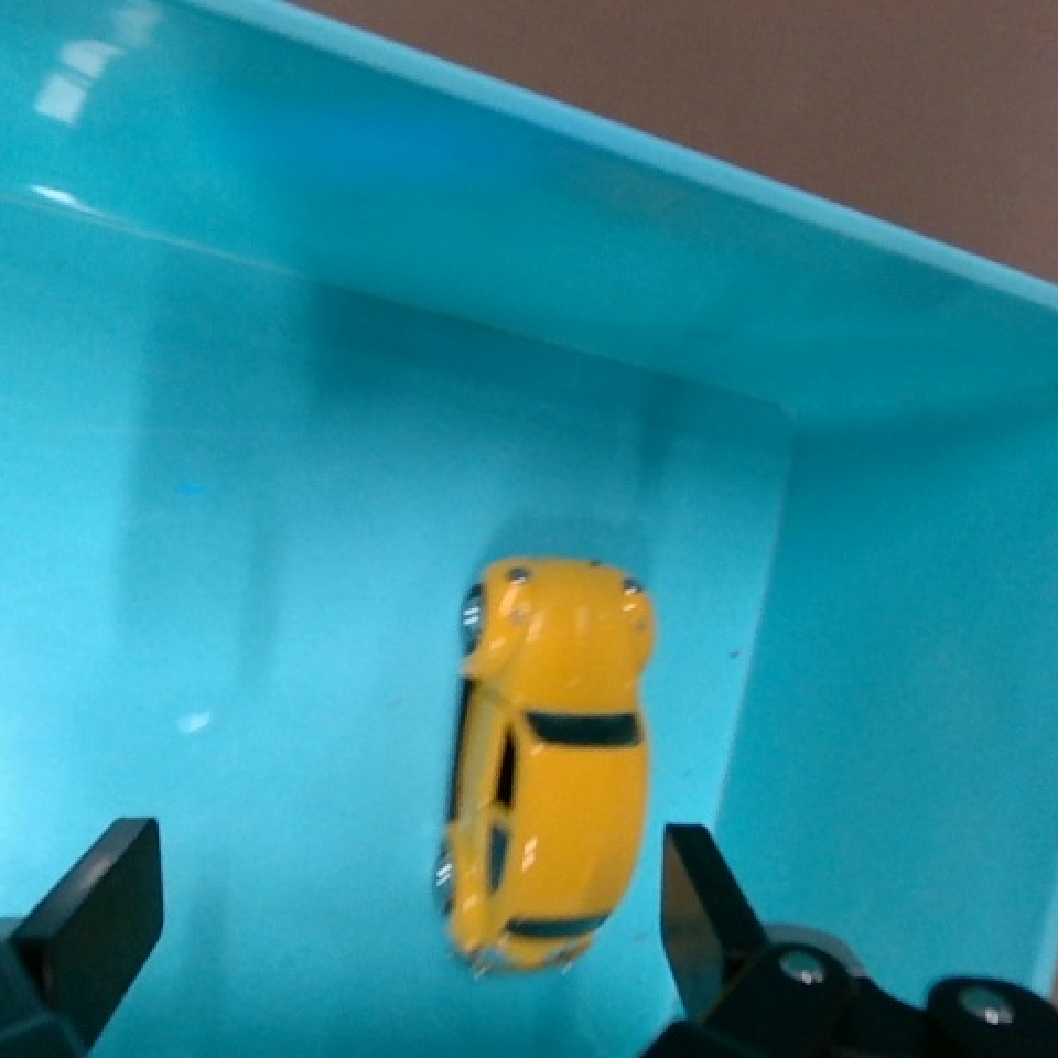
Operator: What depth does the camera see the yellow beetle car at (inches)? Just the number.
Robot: 7.7
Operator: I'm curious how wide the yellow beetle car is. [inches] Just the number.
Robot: 1.9
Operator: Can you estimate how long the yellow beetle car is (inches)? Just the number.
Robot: 4.0
